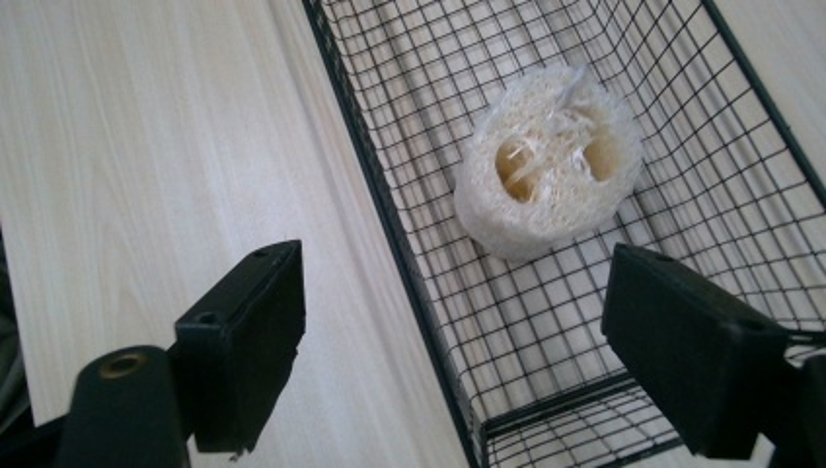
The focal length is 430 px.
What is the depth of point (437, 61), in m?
0.252
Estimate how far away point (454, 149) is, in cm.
24.1
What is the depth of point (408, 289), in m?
0.150
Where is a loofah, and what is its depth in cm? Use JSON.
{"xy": [550, 162], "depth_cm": 15.5}
